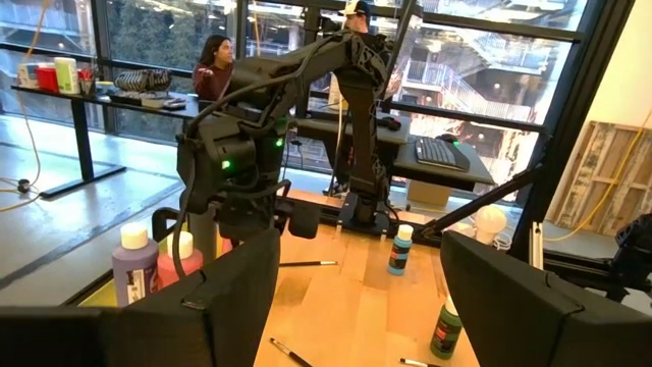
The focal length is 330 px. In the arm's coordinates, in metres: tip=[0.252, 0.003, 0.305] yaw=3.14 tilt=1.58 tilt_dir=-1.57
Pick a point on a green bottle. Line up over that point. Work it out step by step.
Green bottle: at (449, 322)
Where the gripper would land: below the picture
Gap right in the picture ≈ 0.200 m
Gap up in the picture ≈ 0.270 m
Picture right, in the arm's axes = (cos(yaw), sin(yaw)) = (cos(3.14), sin(3.14)) = (-1.000, 0.002)
Picture up, in the arm's axes = (-sin(yaw), cos(yaw)) = (-0.002, -1.000)
Move = gap right × picture right + gap up × picture up = 0.200 × (-1.000, 0.002) + 0.270 × (-0.002, -1.000) = (-0.201, -0.270) m
Goal = tip + move = (0.252, 0.003) + (-0.201, -0.270) = (0.051, -0.267) m
Length of the move = √((-0.201)² + (-0.270)²) = 0.337 m
Lined up to begin with (within 0.02 m)? 0.337 ≥ 0.02, so no
